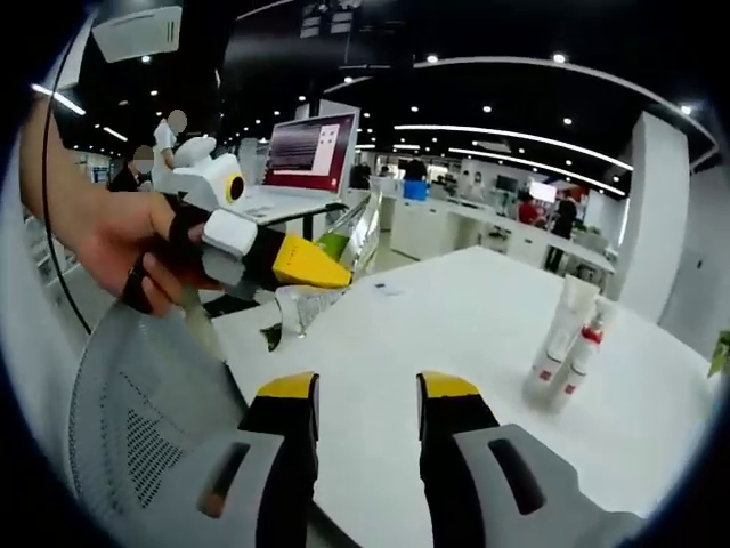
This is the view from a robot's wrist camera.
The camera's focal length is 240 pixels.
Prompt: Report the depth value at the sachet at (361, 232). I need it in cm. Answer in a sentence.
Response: In this image, the depth of the sachet at (361, 232) is roughly 15.4 cm.

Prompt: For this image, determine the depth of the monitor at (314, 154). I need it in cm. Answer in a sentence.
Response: The distance between the lens and the monitor at (314, 154) is 59.5 cm.

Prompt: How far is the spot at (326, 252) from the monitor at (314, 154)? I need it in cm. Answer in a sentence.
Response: As the crow flies, the spot at (326, 252) to the monitor at (314, 154) is 54.8 cm.

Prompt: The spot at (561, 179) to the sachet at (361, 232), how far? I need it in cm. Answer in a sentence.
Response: The actual distance between the spot at (561, 179) and the sachet at (361, 232) is close to 617.6 cm.

